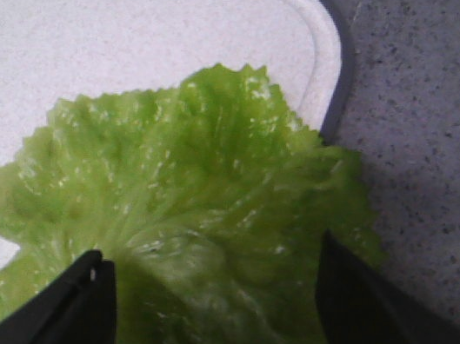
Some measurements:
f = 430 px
### What is the depth value of the lettuce located at (200, 185)? Give it in mm.
~137 mm

### pointing at the lettuce located at (200, 185): required horizontal and vertical move
Give it in mm.
5 mm to the left, then 16 mm up

